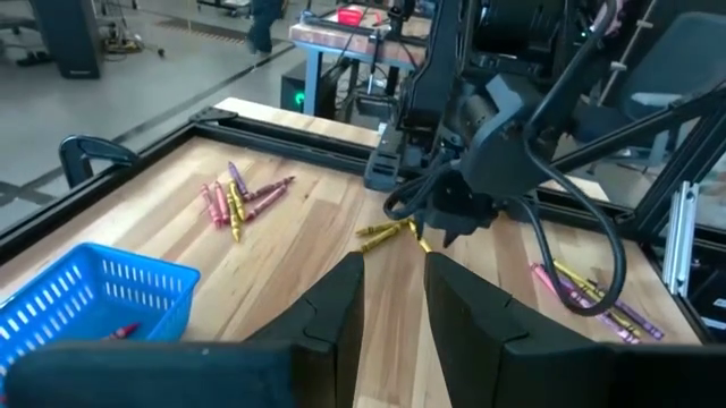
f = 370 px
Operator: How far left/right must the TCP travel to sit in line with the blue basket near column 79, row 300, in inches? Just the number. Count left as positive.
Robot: 10.2
